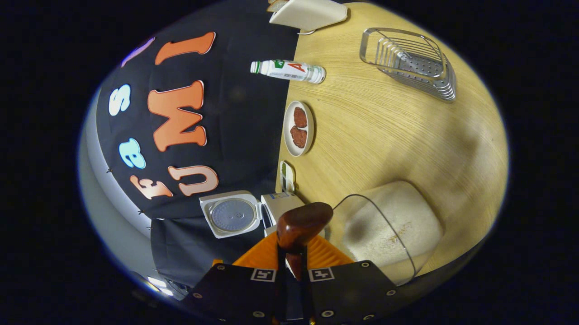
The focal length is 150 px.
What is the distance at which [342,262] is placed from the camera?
7.6 centimetres

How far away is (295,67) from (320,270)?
0.397 meters

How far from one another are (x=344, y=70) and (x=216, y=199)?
0.590 meters

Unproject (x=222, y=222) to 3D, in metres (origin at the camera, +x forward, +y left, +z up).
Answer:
(0.500, 0.283, -0.268)

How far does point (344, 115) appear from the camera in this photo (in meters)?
0.292

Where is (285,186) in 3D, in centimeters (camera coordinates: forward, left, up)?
(67.8, 2.7, -11.5)

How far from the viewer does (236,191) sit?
20.23 inches

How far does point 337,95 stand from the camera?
0.294m

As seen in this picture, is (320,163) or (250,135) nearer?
(320,163)

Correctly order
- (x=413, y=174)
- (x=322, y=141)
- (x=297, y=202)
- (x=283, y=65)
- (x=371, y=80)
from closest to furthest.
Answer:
(x=413, y=174) → (x=371, y=80) → (x=283, y=65) → (x=322, y=141) → (x=297, y=202)

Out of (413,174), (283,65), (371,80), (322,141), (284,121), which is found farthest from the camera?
(284,121)

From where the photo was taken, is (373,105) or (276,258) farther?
(373,105)

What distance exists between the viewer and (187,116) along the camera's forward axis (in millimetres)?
507

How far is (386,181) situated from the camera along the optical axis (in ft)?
0.691

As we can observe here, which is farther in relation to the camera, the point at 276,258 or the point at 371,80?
the point at 371,80

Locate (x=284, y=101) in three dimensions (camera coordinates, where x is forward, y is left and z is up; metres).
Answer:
(0.654, 0.033, 0.358)

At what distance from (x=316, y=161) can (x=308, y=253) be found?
36.0cm

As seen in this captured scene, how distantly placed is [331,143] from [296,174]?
0.278 metres

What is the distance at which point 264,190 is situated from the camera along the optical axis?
0.982m

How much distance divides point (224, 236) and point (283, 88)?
808 millimetres

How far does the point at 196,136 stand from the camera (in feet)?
1.957

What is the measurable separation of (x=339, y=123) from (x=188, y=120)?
0.640m

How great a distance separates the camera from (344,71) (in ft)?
0.800
